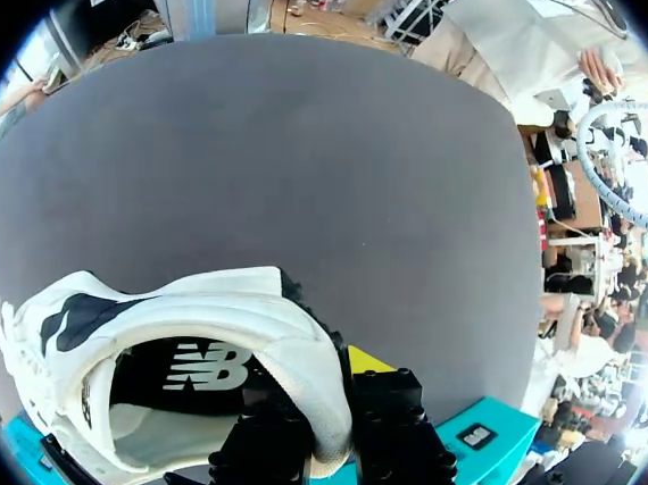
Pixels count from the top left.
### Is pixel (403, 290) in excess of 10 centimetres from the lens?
yes

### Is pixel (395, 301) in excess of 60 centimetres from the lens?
no

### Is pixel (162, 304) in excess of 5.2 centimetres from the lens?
yes

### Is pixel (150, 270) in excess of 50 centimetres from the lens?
no

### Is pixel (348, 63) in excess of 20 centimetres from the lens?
yes

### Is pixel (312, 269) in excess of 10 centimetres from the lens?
yes

